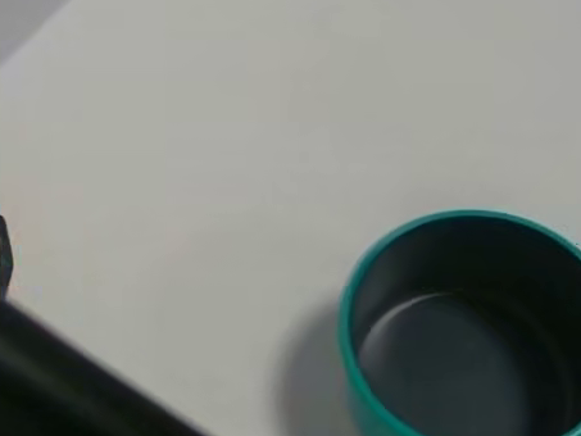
> What's the camera's distance to the saucepan located at <485, 358>?
About 0.390 m.
> Measure the straight-line distance from the spot at <276, 423> to the saucepan located at <485, 358>.
About 0.102 m.
> Depth of the spot at <276, 423> from the viewer?
About 0.380 m.
> Report the depth value at the spot at <363, 237>.
About 0.435 m.
> Give the depth of the spot at <209, 325> relative to the camera.
About 0.412 m.
